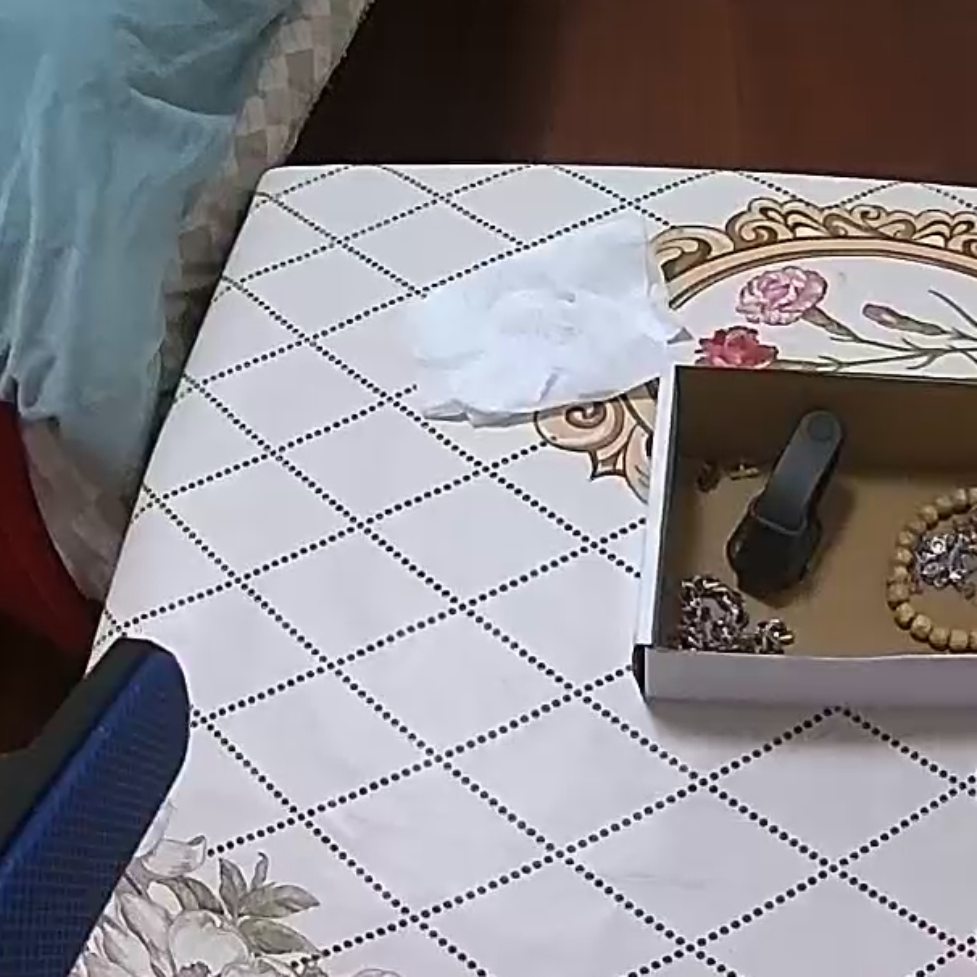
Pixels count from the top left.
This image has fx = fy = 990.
- Depth estimate for the white tissue, please. No need to be exact.
- Roughly 0.48 m.
- Depth estimate for the cardboard box located at (922, 437), please. No need to be exact.
- Roughly 0.41 m.
- How long would the white tissue be if I held it up to a ruler? No need to be exact.
- close to 0.13 m
